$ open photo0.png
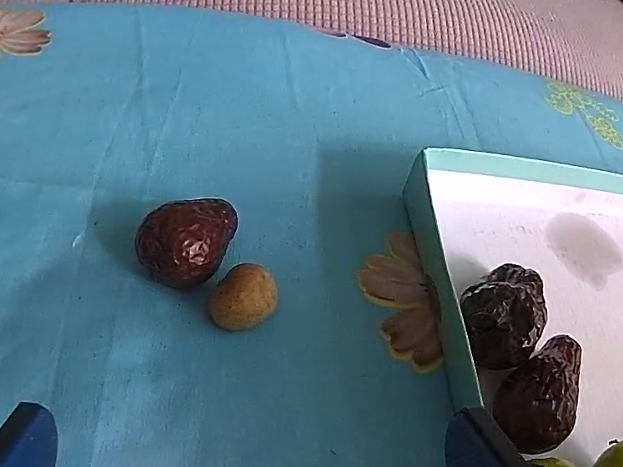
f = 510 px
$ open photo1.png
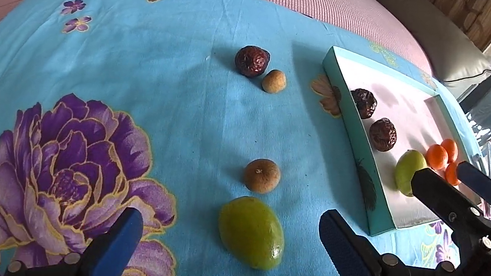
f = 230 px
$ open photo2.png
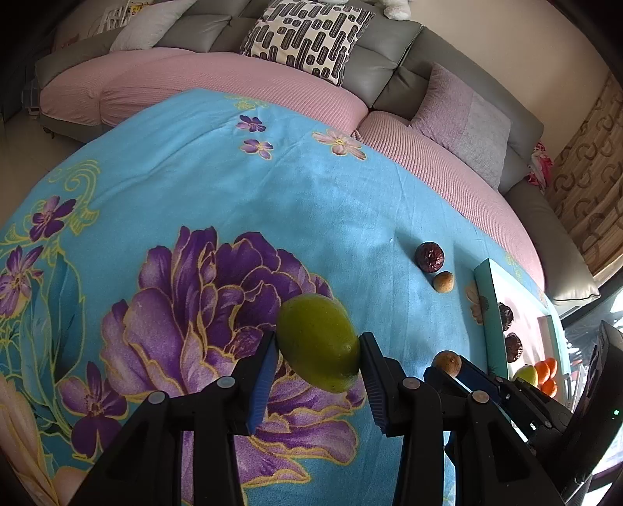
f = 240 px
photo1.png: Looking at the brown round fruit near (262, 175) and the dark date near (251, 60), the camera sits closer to the brown round fruit.
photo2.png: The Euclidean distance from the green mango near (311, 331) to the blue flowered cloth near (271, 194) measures 6.0 inches.
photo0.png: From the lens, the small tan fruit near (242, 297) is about 7.1 inches away.
